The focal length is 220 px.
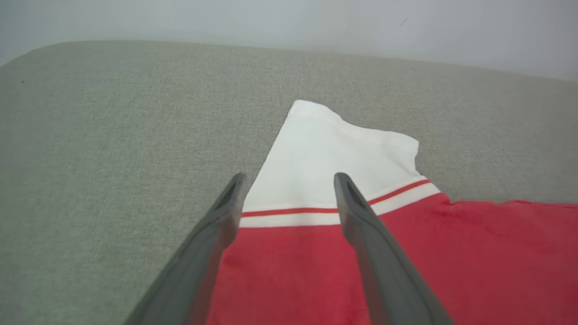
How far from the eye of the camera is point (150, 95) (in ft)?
0.70

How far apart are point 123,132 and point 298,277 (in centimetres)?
18.2

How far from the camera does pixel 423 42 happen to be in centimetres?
42.0

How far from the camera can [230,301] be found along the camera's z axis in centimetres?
12.2

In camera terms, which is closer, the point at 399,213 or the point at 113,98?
the point at 399,213

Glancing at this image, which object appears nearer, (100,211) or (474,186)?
(100,211)

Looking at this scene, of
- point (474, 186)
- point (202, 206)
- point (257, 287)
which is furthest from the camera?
point (474, 186)

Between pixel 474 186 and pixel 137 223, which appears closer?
pixel 137 223

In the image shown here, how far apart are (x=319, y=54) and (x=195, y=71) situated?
0.524ft

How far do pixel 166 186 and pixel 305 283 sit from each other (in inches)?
4.65

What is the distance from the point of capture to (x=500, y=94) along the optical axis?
291mm

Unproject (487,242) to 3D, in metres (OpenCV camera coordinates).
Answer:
(0.153, 0.067, 0.163)

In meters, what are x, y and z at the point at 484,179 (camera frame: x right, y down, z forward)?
(0.182, 0.023, 0.199)

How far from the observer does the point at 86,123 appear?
0.19 m

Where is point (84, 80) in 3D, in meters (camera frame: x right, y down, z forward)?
(-0.213, -0.078, 0.221)

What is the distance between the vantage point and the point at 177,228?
0.15 meters

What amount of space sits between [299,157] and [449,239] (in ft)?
0.42

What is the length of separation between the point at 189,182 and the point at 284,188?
7.1 centimetres

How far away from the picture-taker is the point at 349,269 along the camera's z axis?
0.14 meters

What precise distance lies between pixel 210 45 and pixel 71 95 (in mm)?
157

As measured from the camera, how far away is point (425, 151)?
20.7 centimetres

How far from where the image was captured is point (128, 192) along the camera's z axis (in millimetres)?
158

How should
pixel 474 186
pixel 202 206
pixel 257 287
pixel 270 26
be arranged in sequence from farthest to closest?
pixel 270 26 → pixel 474 186 → pixel 202 206 → pixel 257 287
